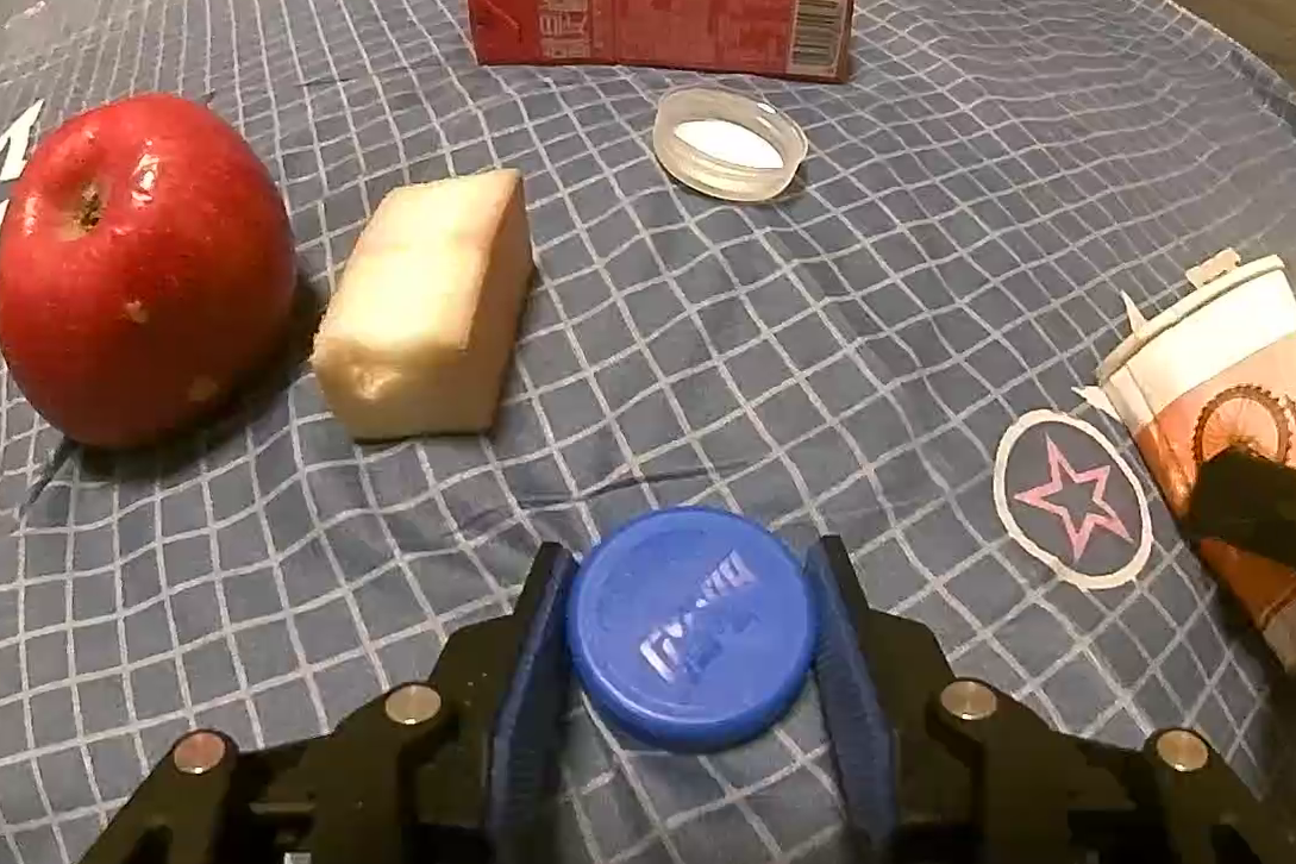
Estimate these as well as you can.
(1) In a left-right flipped copy of this picture, which side would the blue bottle cap at column 689, row 626 be on relative to the pale sponge block at column 432, row 319, right or left?
Solution: left
(2) If the red apple were knocked straight sideways toward the farther of the photo's left and right edges, which edge would it head for, right or left?
Solution: right
(3) Would a robot be mistaken if it reported that the red apple appears right of the pale sponge block at column 432, row 319 in the camera image?
Solution: yes
(4) Treating the picture as a map oriented with north at the top, which is further south: the blue bottle cap at column 689, row 626 or the pale sponge block at column 432, row 319?
Solution: the blue bottle cap
